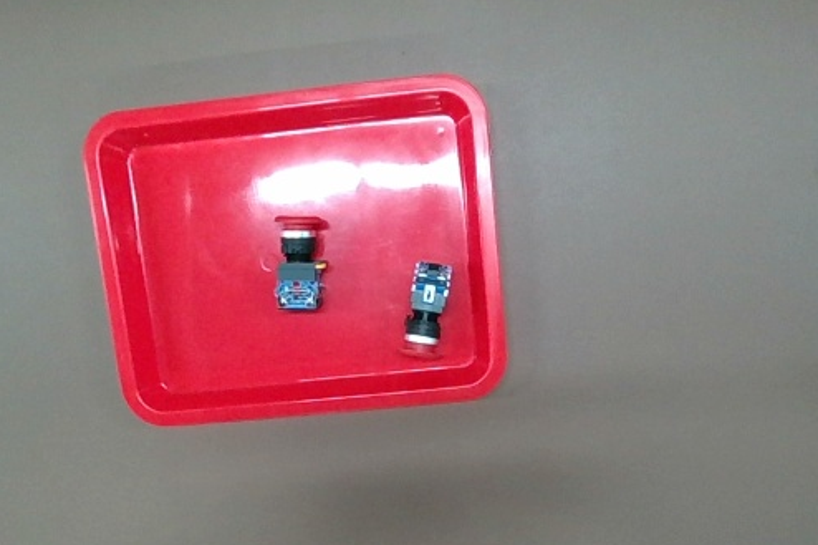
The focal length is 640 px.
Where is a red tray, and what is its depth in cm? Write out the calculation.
Location: (383, 158)
Endpoints: (104, 271), (496, 233)
Size in pixels = √((496 - 104)² + (271 - 233)²) = 394 px
Physical size ≈ 33.2 cm
Distance from the camera = focal length · physical size / size in pixels = 640 · 33.2 / 394 = 53.9 cm
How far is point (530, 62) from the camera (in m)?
0.53
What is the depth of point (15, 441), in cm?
59.2
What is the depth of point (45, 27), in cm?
53.7
